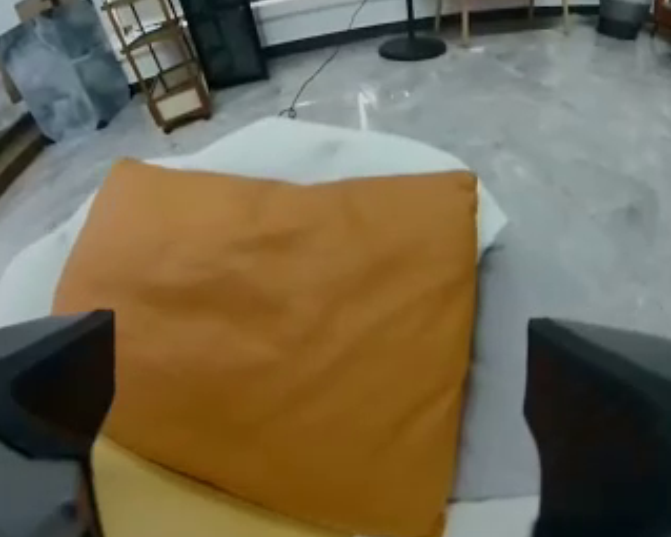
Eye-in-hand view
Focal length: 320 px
Depth of the surface at (x=125, y=108) from the viewer? No need to be exact.
=> 1742 millimetres.
camera to the surface at (x=402, y=323) distance pls
No need to be exact.
=> 290 millimetres.
So is the surface at (x=287, y=257) further from the camera than 400 millimetres, would you say? Yes or no?
=> No.
What's the depth of the surface at (x=484, y=342) in this frame? No need to be exact.
=> 320 millimetres.
please estimate depth for the surface at (x=108, y=106)
No need to be exact.
=> 1596 millimetres.
The surface at (x=224, y=91) is how far from the camera? No need to be exact.
=> 1601 millimetres.
How distant is the surface at (x=287, y=257) from the surface at (x=484, y=342)? No need to be exact.
=> 216 millimetres.
Length of the straight line joining the surface at (x=224, y=91) and the surface at (x=141, y=207)? No need to be exact.
=> 1614 millimetres.
